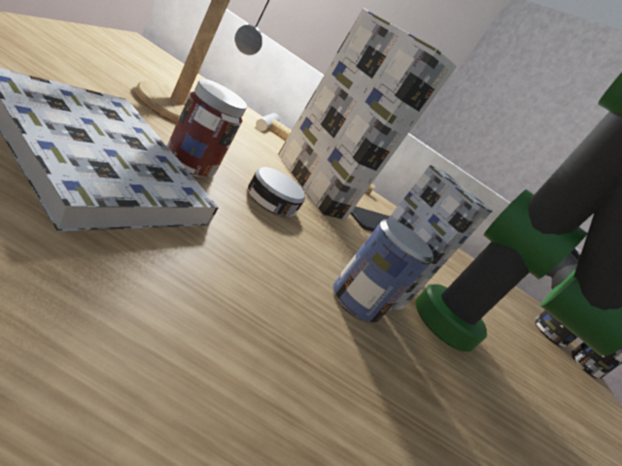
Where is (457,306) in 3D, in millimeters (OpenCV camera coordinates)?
(204, 102, 554)

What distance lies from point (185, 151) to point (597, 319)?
55.4 cm

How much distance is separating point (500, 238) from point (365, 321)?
210mm

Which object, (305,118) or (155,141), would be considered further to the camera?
(305,118)

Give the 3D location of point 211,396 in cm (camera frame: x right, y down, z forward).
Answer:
(-7.2, 11.8, 28.7)

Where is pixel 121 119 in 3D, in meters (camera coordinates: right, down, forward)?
(-0.233, -0.139, 0.490)

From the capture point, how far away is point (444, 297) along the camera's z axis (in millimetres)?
573

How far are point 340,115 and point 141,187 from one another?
1.291 ft

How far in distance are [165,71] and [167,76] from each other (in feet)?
0.091

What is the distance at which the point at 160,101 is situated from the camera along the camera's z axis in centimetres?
64.6

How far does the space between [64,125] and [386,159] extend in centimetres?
45.4

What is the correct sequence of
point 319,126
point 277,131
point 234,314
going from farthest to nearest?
point 277,131 → point 319,126 → point 234,314

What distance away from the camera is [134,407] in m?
0.252

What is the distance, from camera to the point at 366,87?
2.120 ft

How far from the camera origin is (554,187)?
0.460 metres

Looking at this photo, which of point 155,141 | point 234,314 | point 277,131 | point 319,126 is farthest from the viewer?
point 277,131

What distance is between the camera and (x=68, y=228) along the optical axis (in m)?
0.338

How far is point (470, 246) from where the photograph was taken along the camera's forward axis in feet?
3.412

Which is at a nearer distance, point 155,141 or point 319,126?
point 155,141

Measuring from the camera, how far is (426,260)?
44.0 cm

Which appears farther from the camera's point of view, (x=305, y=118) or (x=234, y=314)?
(x=305, y=118)

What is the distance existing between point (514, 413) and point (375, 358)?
220mm

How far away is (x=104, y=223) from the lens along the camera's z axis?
360mm
